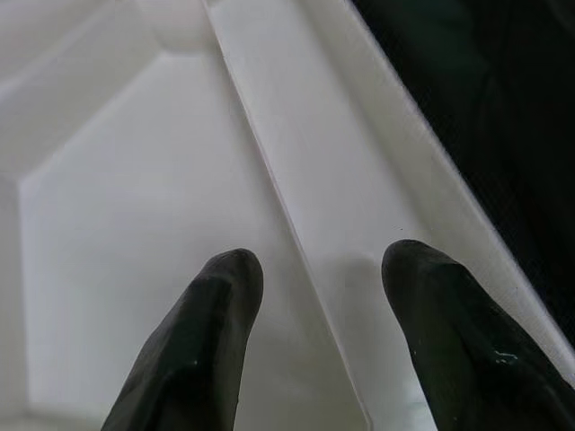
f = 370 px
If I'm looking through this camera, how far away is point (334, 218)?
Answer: 0.139 m
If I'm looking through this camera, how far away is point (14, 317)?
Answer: 0.169 m
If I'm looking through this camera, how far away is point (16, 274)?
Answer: 0.180 m
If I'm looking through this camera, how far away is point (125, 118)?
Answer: 0.206 m
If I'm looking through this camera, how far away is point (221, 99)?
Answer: 0.188 m
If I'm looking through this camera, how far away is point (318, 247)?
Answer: 0.134 m
